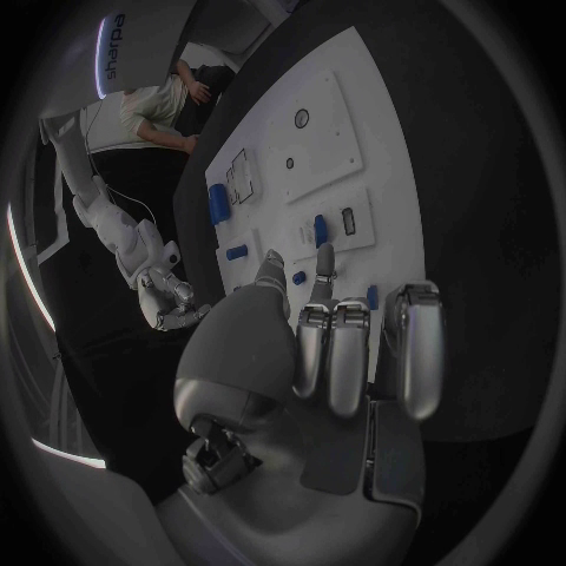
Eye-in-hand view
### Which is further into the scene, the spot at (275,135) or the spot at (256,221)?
spot at (256,221)

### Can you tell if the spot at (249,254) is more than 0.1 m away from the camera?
yes

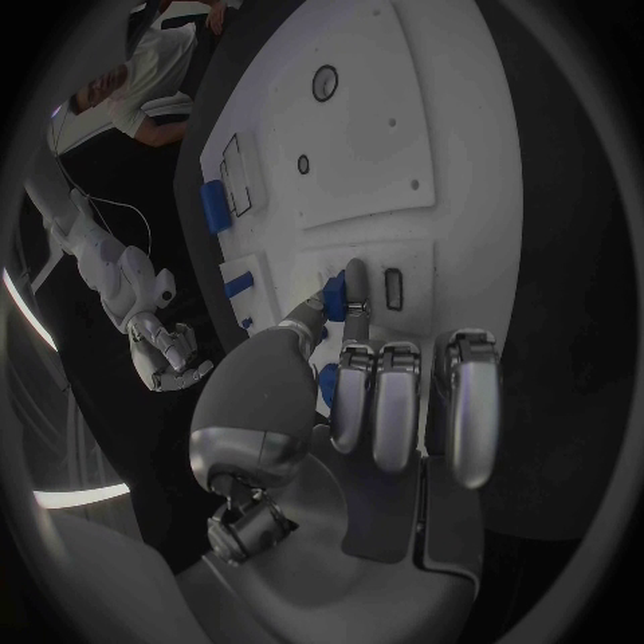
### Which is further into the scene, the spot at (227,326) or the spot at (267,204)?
spot at (227,326)

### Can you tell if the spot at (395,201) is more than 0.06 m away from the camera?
yes

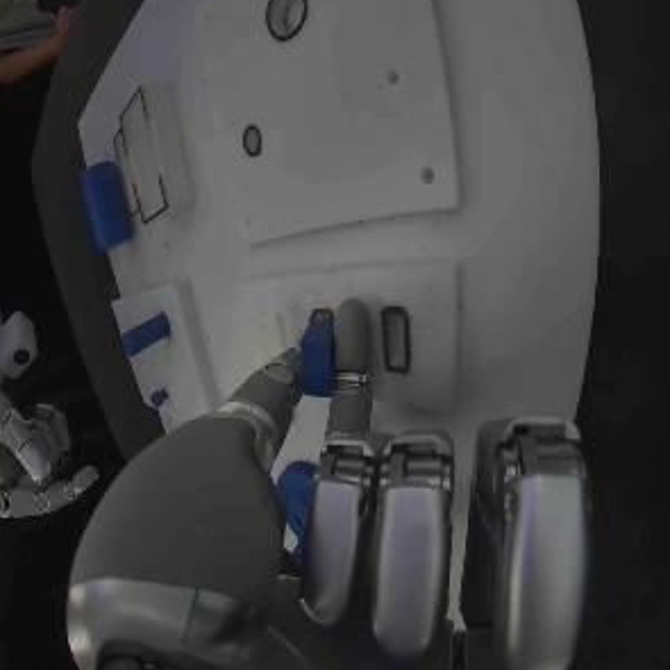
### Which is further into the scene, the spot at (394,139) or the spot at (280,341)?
spot at (280,341)

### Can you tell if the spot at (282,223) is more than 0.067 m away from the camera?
yes

